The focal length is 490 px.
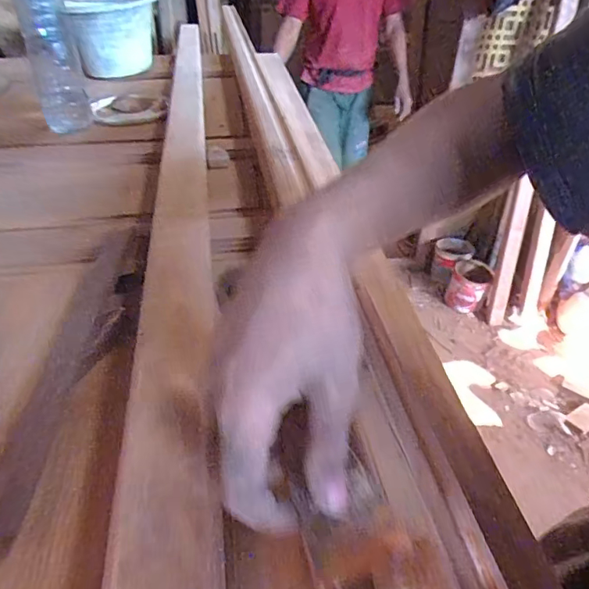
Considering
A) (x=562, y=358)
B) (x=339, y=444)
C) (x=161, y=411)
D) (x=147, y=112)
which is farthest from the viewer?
(x=562, y=358)

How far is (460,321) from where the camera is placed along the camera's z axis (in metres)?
2.25

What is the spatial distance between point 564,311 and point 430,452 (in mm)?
2337

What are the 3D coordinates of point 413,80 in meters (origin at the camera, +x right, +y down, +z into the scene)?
(0.575, -1.031, 2.393)

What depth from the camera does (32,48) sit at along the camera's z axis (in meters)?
0.89

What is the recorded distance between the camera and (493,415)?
178.9cm

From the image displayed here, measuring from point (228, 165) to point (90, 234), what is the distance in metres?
0.26

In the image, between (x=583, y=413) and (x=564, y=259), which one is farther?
(x=564, y=259)

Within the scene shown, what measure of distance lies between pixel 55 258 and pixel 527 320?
7.259 feet

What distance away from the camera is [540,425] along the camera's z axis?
1746 mm

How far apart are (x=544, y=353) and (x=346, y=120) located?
4.698 feet

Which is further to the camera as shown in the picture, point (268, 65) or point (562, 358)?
point (562, 358)

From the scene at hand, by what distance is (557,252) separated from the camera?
7.244 ft

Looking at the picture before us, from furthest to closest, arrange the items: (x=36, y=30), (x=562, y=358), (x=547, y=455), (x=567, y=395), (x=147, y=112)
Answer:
(x=562, y=358), (x=567, y=395), (x=547, y=455), (x=147, y=112), (x=36, y=30)

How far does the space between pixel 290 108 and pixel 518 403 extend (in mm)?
1410

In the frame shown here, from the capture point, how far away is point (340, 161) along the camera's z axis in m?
2.52

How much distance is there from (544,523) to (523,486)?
0.402ft

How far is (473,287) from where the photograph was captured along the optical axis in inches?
88.33

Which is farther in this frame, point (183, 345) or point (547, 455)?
point (547, 455)

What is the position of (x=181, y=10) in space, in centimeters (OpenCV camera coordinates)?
(-55.0, -138.2, 241.2)

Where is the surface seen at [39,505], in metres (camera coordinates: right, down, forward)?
(-0.171, 0.142, 0.328)

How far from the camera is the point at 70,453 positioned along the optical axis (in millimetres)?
354

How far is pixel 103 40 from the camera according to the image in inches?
45.73
